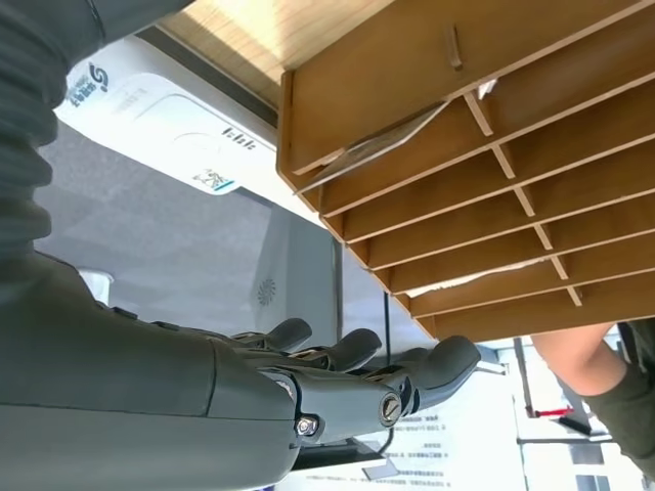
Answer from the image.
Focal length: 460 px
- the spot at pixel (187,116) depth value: 25.8 cm
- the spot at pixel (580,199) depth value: 21.1 cm
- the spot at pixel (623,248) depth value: 23.8 cm
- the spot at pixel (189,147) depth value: 28.8 cm
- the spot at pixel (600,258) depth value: 24.4 cm
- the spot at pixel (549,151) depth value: 20.0 cm
